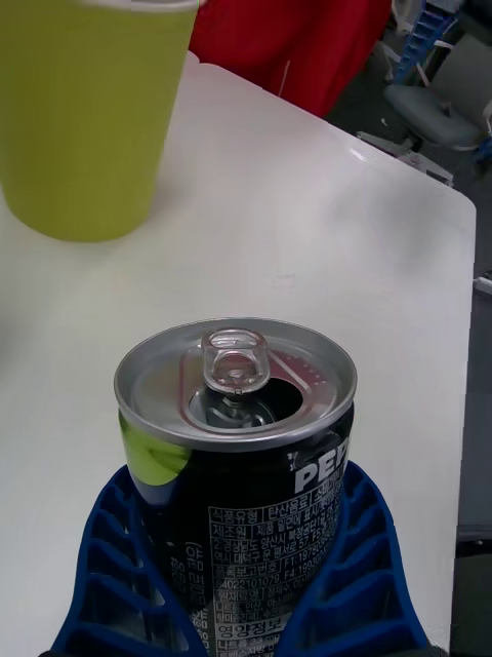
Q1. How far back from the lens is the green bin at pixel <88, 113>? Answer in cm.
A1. 30.4 centimeters, roughly.

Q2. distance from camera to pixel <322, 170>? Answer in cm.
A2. Roughly 65.2 centimeters.

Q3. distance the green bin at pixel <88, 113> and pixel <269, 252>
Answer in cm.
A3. 25.7 centimeters or so.

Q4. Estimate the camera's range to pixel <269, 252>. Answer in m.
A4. It's roughly 0.502 meters from the lens.

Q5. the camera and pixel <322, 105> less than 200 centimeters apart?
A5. Yep

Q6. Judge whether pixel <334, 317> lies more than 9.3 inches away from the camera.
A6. Yep

